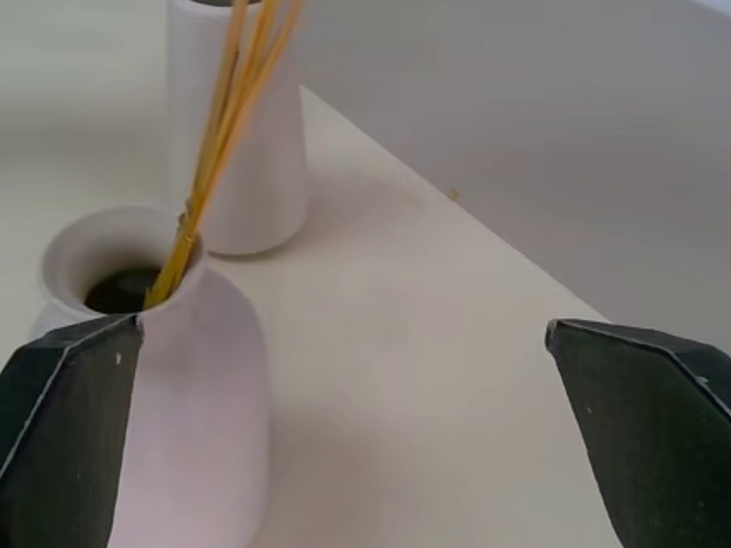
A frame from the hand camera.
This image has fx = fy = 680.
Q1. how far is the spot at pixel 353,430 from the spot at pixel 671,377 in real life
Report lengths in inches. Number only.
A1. 9.6

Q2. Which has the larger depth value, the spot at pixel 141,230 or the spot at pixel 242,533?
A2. spot at pixel 242,533

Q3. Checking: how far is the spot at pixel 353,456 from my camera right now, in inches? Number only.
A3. 11.8

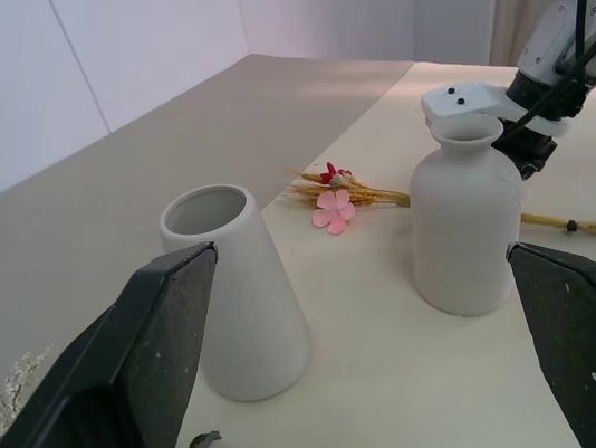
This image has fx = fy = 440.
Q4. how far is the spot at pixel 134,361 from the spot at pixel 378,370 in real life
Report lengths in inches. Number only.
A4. 10.7

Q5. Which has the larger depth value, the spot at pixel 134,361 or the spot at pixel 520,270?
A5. spot at pixel 520,270

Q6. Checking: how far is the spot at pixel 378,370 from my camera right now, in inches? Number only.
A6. 12.1

